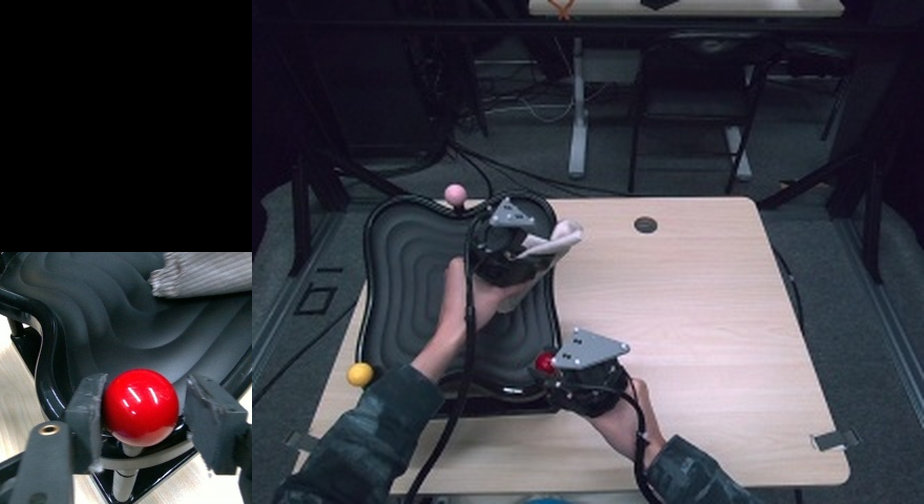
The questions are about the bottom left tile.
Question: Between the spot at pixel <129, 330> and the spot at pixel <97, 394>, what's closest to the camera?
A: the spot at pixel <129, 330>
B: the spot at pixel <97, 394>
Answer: B

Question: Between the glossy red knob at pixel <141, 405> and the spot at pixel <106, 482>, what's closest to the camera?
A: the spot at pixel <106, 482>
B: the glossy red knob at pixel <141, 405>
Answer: B

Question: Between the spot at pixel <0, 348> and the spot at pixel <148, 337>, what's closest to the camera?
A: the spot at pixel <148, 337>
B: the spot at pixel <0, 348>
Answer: A

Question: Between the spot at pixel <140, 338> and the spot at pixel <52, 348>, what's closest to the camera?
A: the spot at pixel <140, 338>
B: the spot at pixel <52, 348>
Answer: B

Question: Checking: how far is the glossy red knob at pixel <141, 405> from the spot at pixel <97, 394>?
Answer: 1.7 cm.

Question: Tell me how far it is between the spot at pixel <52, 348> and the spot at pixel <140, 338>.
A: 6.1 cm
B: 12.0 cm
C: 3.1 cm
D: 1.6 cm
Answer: A

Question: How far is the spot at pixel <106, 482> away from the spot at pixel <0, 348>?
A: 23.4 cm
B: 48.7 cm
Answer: A

